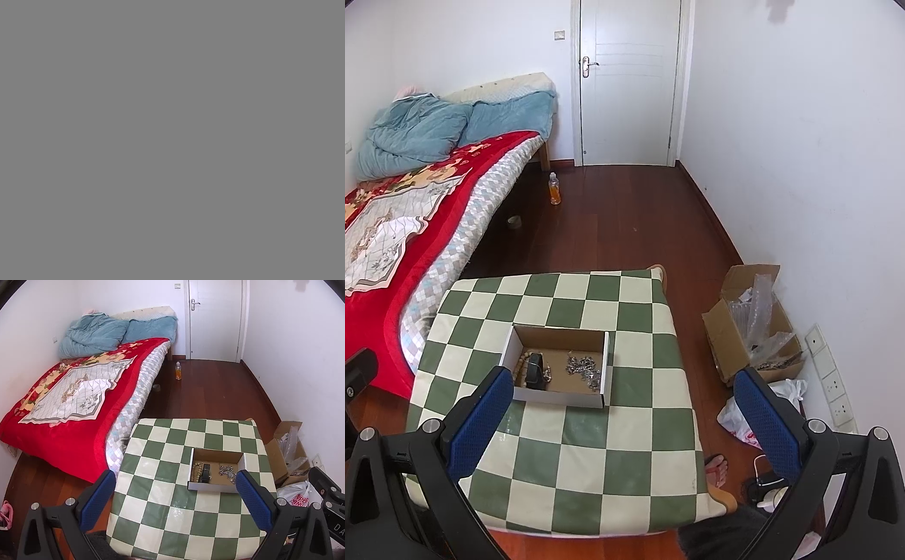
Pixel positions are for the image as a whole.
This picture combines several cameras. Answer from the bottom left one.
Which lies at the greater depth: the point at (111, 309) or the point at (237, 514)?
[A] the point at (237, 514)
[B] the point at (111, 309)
B
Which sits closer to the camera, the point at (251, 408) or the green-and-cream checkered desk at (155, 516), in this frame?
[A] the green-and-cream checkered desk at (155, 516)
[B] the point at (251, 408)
A
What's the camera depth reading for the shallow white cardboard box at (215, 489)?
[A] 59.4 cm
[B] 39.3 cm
B
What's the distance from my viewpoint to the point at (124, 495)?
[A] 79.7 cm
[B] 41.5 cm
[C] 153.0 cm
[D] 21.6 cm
B
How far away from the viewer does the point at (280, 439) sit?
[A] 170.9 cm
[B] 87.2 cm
B
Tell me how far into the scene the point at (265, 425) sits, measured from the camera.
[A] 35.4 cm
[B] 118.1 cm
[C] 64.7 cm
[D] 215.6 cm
B
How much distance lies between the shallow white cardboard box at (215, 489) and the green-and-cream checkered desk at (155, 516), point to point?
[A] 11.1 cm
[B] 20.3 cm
B
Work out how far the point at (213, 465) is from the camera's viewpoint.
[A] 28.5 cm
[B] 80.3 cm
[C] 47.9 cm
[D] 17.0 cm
C
